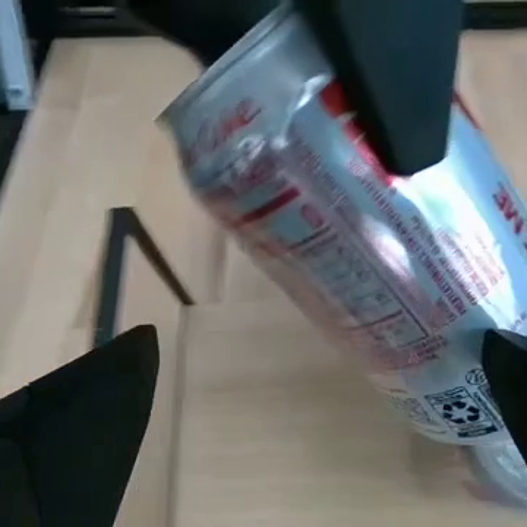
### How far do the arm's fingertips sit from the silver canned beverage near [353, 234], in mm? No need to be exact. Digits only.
29

